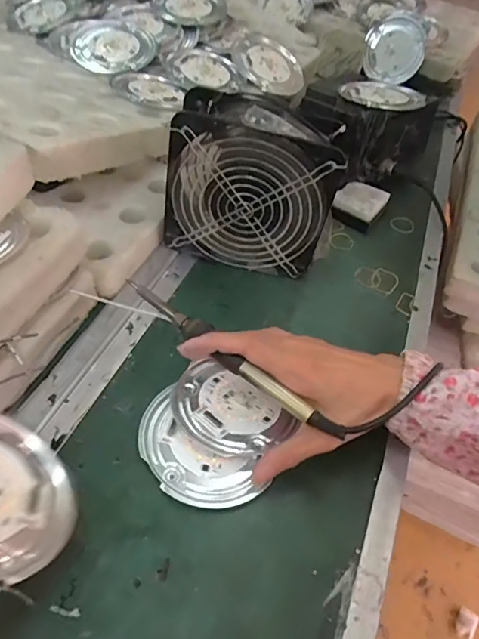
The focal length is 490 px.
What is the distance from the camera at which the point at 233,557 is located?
1.033 feet

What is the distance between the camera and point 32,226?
0.385 metres

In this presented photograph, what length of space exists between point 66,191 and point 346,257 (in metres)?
0.307

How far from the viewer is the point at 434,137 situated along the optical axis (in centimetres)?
80.6

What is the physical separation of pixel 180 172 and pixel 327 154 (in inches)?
5.10

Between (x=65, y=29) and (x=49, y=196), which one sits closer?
(x=49, y=196)

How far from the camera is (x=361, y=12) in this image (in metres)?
0.956

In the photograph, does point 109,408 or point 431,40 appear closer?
point 109,408

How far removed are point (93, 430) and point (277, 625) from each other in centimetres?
18.1

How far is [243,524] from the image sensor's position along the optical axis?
1.085ft

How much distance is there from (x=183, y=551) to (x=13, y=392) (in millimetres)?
164

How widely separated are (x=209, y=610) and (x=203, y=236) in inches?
12.56

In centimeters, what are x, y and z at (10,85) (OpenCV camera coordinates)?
(-23.7, -24.3, 50.6)

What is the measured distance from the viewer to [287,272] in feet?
1.635

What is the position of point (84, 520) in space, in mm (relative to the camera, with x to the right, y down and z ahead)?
(-102, 132, 320)

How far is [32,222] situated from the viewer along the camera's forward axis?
387mm

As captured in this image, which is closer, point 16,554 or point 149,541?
point 16,554

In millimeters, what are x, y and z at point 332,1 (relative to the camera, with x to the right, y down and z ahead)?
(186, -635, 972)

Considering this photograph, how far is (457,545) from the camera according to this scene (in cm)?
122.6

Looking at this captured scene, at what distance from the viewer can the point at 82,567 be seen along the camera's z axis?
0.301m

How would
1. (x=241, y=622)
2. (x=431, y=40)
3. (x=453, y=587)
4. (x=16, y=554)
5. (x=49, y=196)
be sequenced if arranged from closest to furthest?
(x=16, y=554)
(x=241, y=622)
(x=49, y=196)
(x=431, y=40)
(x=453, y=587)

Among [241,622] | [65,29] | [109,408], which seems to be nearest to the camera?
[241,622]

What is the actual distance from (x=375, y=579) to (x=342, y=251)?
33.0 cm
